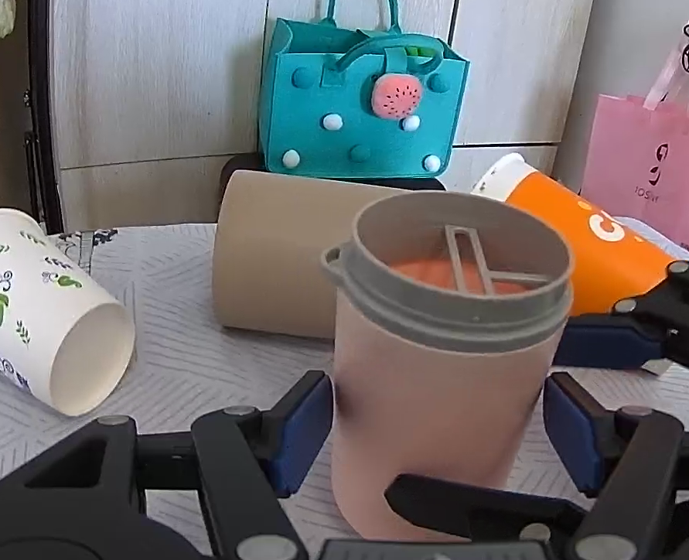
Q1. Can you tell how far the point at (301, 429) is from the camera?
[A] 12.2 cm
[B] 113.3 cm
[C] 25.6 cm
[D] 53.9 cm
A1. [A] 12.2 cm

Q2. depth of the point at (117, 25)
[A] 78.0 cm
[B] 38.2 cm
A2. [A] 78.0 cm

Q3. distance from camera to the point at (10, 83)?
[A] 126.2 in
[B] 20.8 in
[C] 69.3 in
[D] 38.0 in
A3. [D] 38.0 in

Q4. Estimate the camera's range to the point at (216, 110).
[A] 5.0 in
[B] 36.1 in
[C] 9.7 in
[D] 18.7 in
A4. [B] 36.1 in

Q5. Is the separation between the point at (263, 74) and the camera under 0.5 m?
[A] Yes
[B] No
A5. [B] No

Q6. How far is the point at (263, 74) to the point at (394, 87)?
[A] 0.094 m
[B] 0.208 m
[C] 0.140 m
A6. [B] 0.208 m

